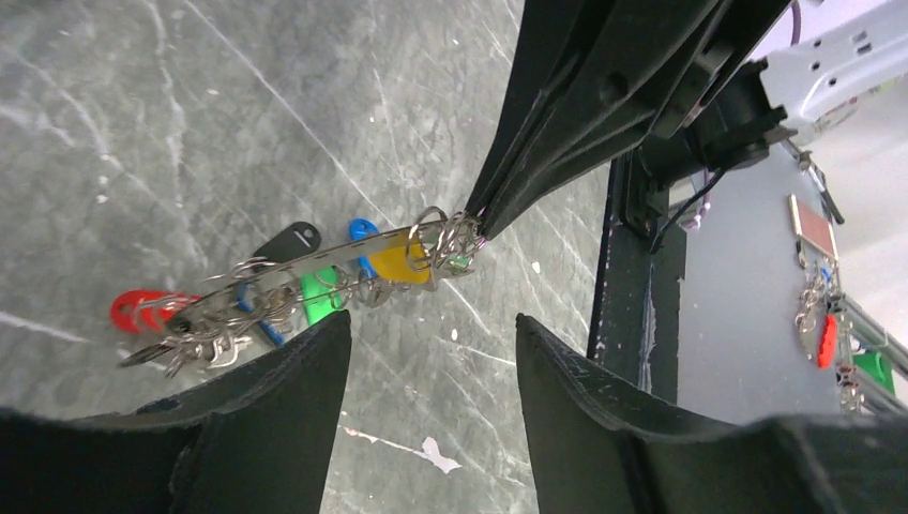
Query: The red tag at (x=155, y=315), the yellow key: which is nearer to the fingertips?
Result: That would be the yellow key.
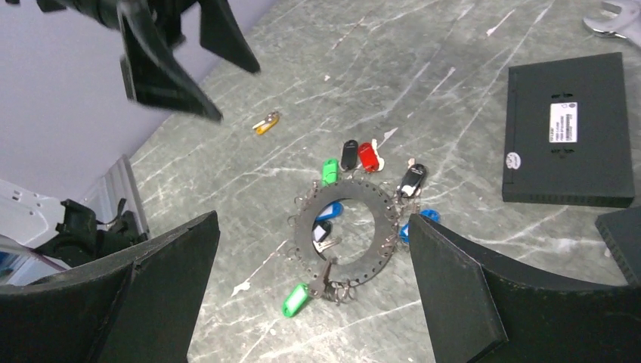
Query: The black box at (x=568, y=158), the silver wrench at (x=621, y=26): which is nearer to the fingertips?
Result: That would be the black box.
